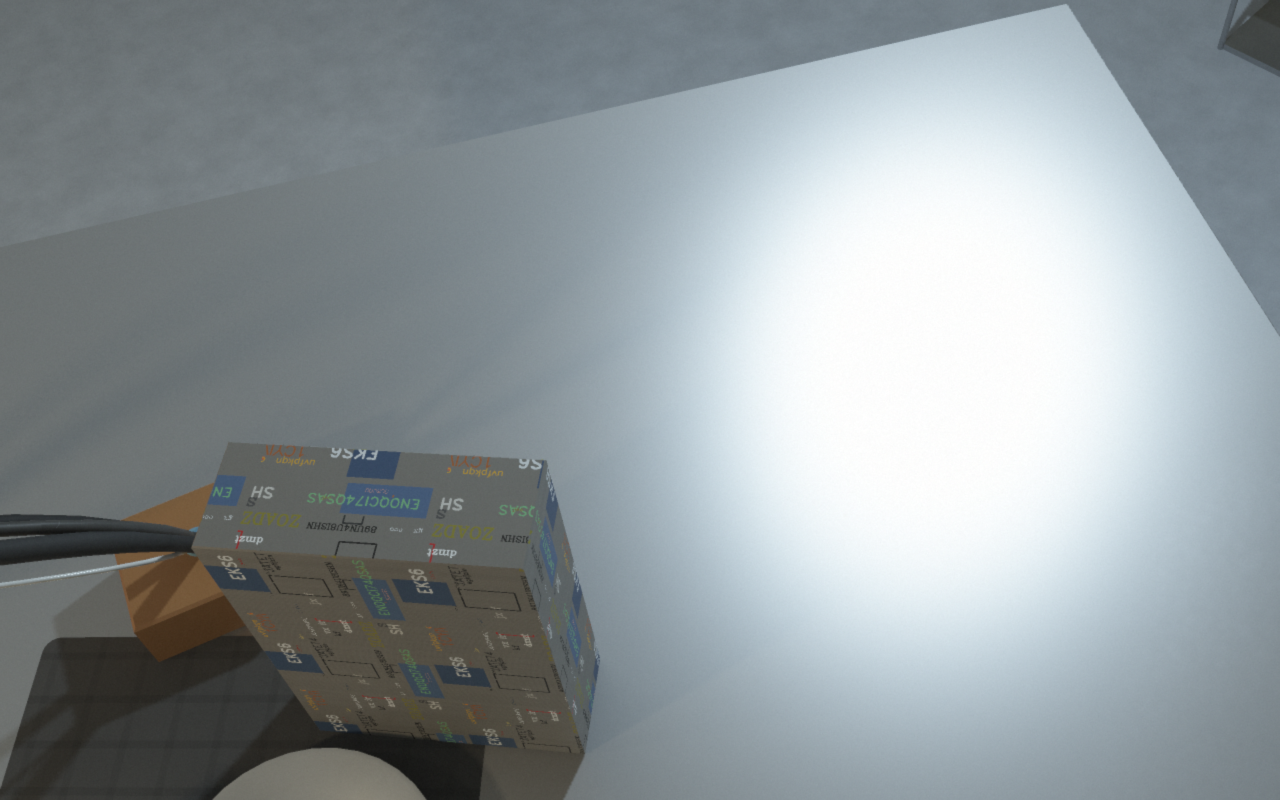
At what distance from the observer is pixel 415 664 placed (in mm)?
763

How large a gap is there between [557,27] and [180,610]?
180.8 cm

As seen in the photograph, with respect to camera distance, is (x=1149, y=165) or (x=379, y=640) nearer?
(x=379, y=640)

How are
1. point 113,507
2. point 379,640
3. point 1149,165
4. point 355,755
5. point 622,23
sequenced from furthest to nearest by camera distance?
point 622,23 > point 1149,165 > point 113,507 > point 355,755 > point 379,640

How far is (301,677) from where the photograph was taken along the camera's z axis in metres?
0.799

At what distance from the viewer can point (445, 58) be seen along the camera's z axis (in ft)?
8.123

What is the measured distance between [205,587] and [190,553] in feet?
0.087

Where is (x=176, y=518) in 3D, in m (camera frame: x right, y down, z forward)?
(-0.297, 0.076, 0.911)

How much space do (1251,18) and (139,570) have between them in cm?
208.1

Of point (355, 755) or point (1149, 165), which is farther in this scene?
point (1149, 165)

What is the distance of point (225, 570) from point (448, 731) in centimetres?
20.0

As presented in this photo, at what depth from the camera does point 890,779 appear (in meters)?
0.814

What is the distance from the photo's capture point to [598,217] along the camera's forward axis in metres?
1.091

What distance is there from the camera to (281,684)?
0.885 m

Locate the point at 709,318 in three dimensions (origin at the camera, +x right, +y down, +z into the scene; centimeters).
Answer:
(5.0, -5.9, 102.3)

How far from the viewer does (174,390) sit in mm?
1031

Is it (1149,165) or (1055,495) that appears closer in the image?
(1055,495)

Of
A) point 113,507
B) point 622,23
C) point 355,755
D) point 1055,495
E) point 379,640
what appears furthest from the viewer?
point 622,23

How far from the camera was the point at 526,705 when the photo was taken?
790mm

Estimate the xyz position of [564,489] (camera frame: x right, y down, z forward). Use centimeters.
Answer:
(-5.1, 6.0, 95.0)

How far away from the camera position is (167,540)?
2.686 feet

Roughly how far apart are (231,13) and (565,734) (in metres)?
2.124

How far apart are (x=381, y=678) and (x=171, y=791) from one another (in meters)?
0.173
